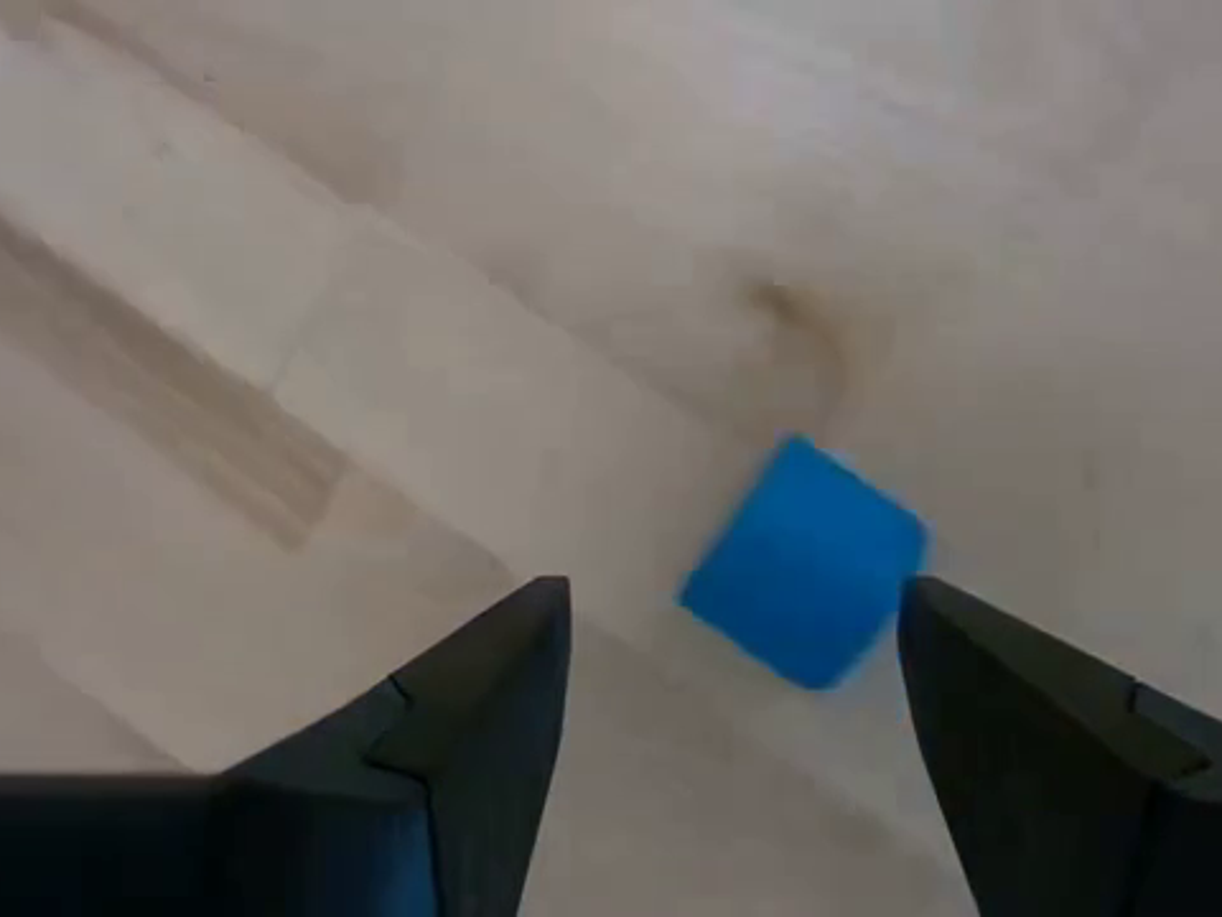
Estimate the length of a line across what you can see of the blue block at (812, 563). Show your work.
Real size ≈ 3.5 cm
Edge pixels: (752, 652), (866, 486)
Size in the image = √((866 − 752)² + (652 − 486)²) = 201 px
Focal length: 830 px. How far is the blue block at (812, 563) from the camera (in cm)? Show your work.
Distance = focal length × real size / size in the image = 830 × 3.5 / 201 = 14.5 cm
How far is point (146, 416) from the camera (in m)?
0.181
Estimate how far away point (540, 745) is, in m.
0.089
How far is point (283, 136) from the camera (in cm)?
16.1
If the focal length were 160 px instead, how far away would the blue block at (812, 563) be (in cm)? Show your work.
Distance = focal length × real size / size in the image = 160 × 3.5 / 201 = 2.8 cm
